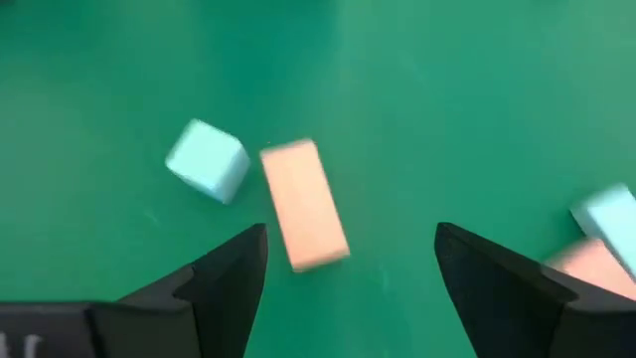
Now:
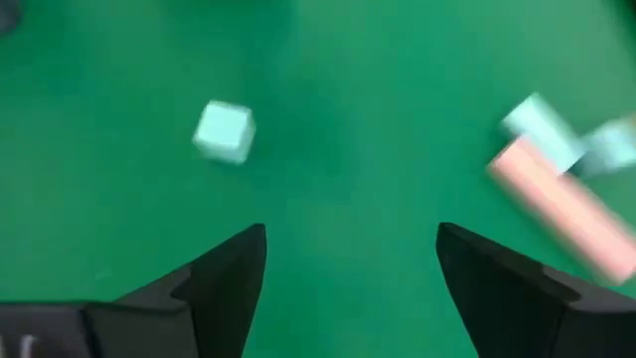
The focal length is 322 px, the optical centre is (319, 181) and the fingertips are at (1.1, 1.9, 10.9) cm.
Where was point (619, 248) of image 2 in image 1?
out of view
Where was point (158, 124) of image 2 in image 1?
[134, 136]
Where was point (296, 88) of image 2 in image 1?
[308, 122]
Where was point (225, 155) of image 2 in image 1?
[204, 189]
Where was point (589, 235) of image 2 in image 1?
out of view
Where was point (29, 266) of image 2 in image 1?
out of view
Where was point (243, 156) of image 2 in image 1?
[228, 195]
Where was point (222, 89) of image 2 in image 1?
[213, 110]
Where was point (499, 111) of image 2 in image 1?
[568, 195]
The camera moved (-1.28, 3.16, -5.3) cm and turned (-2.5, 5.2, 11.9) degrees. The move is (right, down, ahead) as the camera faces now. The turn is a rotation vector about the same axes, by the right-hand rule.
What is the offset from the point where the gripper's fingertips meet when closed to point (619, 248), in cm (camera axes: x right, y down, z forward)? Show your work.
Match in image 1: out of view, so can't triangulate
Depth ≈ 23.5 cm
Right of the camera ≈ 22.2 cm
Down from the camera ≈ 4.9 cm
Offset = (right, down, depth) - fingertips = (22.2, 4.9, 23.5) - (1.1, 1.9, 10.9) = (21.1, 3.0, 12.6) cm
Would the fingertips close on that exact spot? no
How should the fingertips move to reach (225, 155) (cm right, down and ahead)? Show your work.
Match in image 1: (204, 189)
Lens distortion: small
Without the rotation = (204, 189) rotated by (2.5, -5.2, -11.9) degrees = (173, 203)
Parallax in x = 173 - 225 = -52 px
Pixels from centre = 173 - 319 = -146 px
Depth = (focal length · move right - pixels from centre · move ahead) / parallax = (322 · (-1.28) - (-146) · (-5.3)) / (-52) = (-412.16 - 773.8) / (-52) = -1185.96 / (-52) = 22.8 cm
Right of the camera = (x - centre x) · depth / focal length = (225 - 319) · 22.8 / 322 = -6.7 cm
Down from the camera = (y - centre y) · depth / focal length = (155 - 181) · 22.8 / 322 = -1.8 cm
Offset = (right, down, depth) - fingertips = (-6.7, -1.8, 22.8) - (1.1, 1.9, 10.9) = (-7.8, -3.7, 11.9) cm
Would the fingertips close on that exact spot? no
